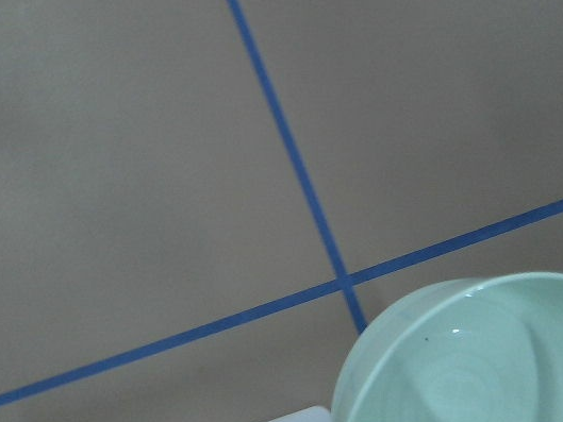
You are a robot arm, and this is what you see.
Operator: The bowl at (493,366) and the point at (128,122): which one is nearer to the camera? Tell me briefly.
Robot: The bowl at (493,366).
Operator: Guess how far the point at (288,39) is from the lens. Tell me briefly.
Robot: 45.1cm, roughly.
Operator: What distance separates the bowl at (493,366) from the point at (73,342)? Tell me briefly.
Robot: About 37.4cm apart.
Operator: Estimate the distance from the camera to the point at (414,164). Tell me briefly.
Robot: 42.0cm or so.
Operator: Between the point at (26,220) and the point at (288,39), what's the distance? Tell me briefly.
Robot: Around 29.9cm, point to point.
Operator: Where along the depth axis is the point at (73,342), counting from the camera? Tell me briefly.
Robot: 45.6cm, roughly.
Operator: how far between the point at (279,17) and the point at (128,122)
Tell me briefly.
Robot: I'd say 17.2cm.
